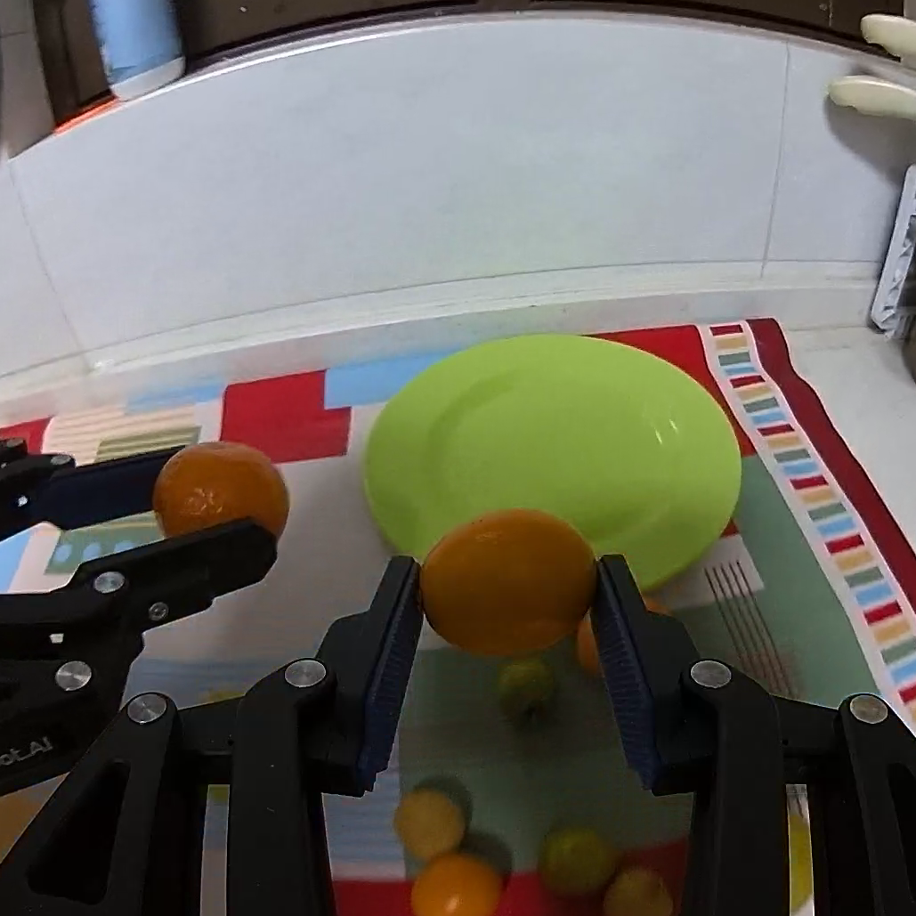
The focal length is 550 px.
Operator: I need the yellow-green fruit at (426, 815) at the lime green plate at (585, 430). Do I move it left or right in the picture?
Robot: Right
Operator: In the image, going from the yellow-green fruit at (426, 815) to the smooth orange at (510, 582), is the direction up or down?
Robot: Up
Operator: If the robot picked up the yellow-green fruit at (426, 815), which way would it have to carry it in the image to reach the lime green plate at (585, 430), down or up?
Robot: Up
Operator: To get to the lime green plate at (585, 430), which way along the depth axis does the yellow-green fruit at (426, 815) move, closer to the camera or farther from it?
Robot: Farther
